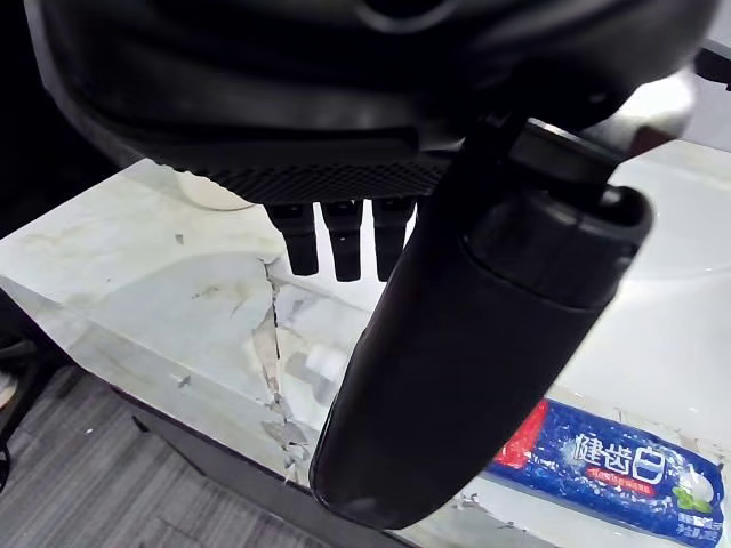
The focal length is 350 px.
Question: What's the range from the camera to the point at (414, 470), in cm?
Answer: 7.3 centimetres

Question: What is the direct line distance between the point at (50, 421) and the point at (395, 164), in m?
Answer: 1.283 metres

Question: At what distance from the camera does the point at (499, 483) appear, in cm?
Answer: 16.8 centimetres

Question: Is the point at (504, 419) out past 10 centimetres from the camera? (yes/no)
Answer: no

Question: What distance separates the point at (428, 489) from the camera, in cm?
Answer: 7.8 centimetres

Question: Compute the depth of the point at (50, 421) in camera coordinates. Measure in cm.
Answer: 90.9 centimetres

